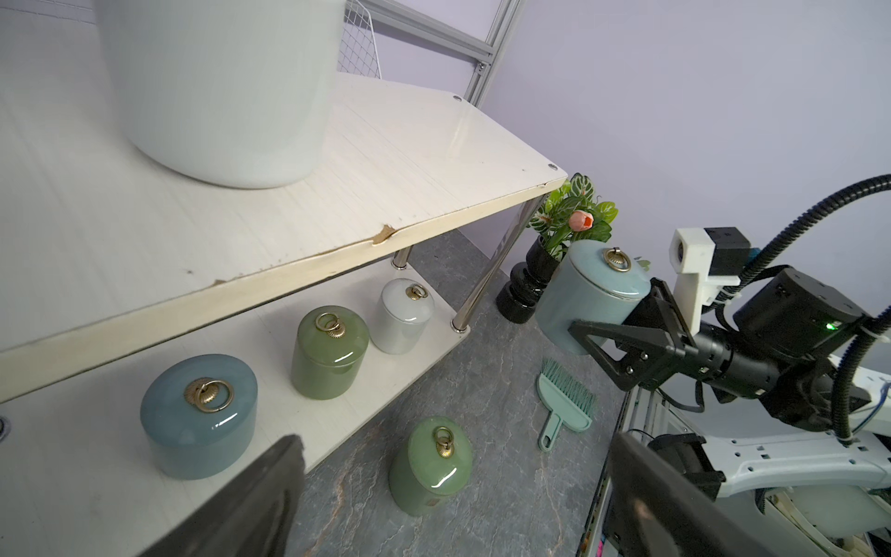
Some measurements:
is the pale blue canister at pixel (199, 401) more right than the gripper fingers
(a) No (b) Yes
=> (a) No
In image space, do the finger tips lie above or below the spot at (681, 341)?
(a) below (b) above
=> (a) below
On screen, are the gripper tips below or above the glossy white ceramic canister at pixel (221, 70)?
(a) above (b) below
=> (b) below
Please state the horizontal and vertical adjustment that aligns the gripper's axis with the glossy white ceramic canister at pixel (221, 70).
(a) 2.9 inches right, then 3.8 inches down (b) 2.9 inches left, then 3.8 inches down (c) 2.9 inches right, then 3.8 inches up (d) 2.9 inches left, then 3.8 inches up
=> (d) 2.9 inches left, then 3.8 inches up
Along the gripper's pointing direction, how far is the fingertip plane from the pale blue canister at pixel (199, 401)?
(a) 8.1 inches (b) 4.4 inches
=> (b) 4.4 inches
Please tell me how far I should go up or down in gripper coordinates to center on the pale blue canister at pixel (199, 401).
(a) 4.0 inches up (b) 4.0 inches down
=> (b) 4.0 inches down
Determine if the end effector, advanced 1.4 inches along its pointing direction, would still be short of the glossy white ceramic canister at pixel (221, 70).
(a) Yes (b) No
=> (a) Yes
